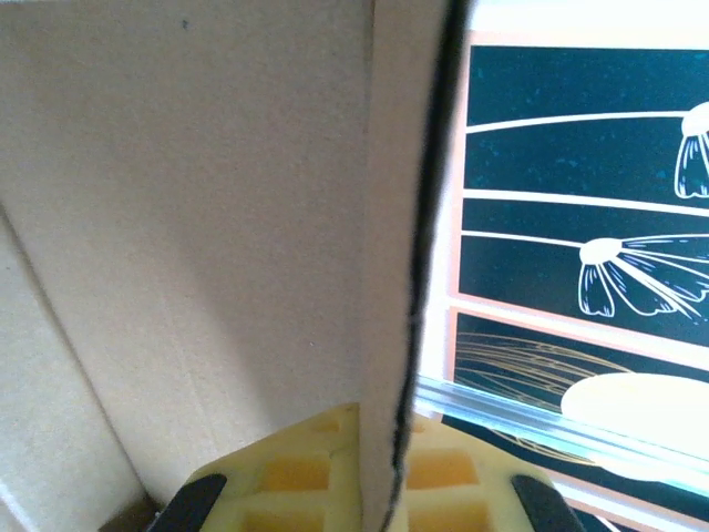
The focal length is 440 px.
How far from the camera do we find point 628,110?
31.8cm

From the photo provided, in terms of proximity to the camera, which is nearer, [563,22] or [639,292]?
[563,22]

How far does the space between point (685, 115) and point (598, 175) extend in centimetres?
7.2

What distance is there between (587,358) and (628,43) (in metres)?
0.393

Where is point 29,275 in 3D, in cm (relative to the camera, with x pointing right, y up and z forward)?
(-12.3, -0.3, 16.6)

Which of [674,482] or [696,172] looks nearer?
[696,172]

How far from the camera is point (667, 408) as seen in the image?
1.863ft

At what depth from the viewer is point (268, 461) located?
7.0 centimetres

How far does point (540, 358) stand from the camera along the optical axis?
1.956 ft

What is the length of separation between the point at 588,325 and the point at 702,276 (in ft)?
0.433

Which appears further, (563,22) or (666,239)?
(666,239)

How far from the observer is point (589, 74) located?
311 mm

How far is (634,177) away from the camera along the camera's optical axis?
35.5 cm

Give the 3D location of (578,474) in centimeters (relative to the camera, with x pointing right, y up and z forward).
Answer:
(34.6, -31.5, 66.3)

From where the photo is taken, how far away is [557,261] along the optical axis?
454mm

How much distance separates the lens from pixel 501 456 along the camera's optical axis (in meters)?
0.071

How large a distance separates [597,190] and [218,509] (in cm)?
40.5

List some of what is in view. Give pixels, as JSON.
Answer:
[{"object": "paper box", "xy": [223, 222]}]
